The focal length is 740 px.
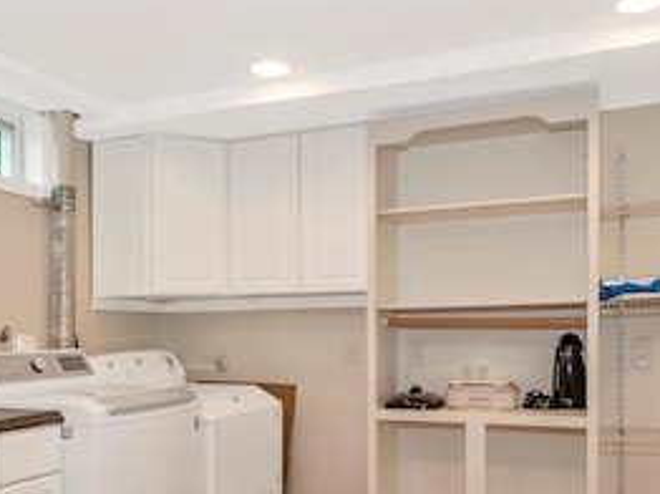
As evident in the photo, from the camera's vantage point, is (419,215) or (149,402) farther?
(419,215)

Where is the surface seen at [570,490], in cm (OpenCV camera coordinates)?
(111, 114, 345)

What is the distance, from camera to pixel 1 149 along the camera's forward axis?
336 cm

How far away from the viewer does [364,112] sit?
3.47 meters

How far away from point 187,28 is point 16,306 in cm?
143

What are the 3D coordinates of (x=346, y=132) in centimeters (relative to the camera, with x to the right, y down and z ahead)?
(6, -53, 368)

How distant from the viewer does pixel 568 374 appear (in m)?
3.30

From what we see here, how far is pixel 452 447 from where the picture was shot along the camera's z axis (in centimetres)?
366

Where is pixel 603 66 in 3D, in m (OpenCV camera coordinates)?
(1.01, -0.65, 2.97)

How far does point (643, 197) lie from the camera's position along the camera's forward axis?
351cm

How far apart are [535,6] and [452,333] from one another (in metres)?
1.63

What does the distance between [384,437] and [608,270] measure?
4.20 feet

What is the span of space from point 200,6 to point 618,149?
203 cm

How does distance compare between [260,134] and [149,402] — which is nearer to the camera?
[149,402]

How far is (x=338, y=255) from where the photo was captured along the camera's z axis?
361 centimetres

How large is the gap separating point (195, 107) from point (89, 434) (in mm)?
1643

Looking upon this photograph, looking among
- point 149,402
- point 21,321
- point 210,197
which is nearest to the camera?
point 149,402

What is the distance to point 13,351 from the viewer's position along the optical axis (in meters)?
2.98

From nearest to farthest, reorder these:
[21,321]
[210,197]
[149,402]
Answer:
[149,402] < [21,321] < [210,197]

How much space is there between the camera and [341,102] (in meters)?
3.32

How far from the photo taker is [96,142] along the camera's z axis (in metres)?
3.78

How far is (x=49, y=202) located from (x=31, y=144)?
0.96ft

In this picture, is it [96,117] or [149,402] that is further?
[96,117]
